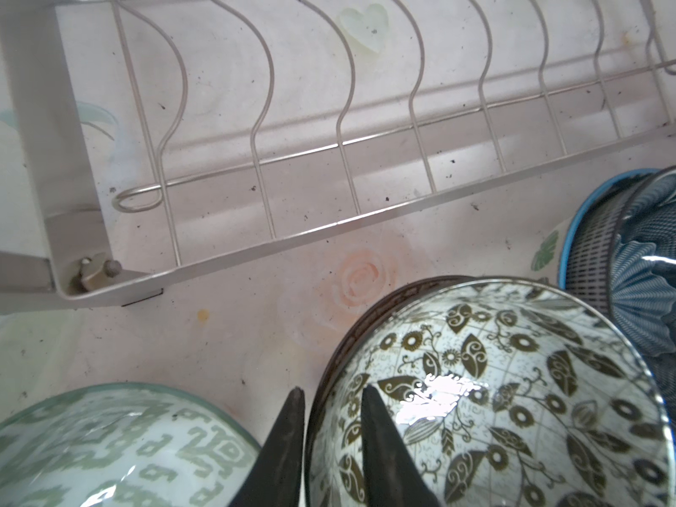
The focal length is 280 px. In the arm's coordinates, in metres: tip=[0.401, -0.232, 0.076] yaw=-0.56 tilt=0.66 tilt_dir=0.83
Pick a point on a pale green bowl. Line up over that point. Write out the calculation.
Pale green bowl: at (93, 442)
Spot straight below the gripper: (332, 409)
Gap right in the image ≈ -0.095 m
Gap up in the image ≈ -0.020 m
Image right, in the arm's axes = (cos(yaw), sin(yaw)) = (cos(-0.56), sin(-0.56)) = (0.847, -0.531)
Image up, in the arm's axes = (-sin(yaw), cos(yaw)) = (0.531, 0.847)
Move = gap right × image right + gap up × image up = -0.095 × (0.847, -0.531) + (-0.020) × (0.531, 0.847) = (-0.091, 0.034) m
Target = tip + move = (0.401, -0.232) + (-0.091, 0.034) = (0.310, -0.198) m
Distance to move = √((-0.091)² + 0.034²) = 0.097 m
Already lined up (within 0.02 m)? 0.097 ≥ 0.02, so no
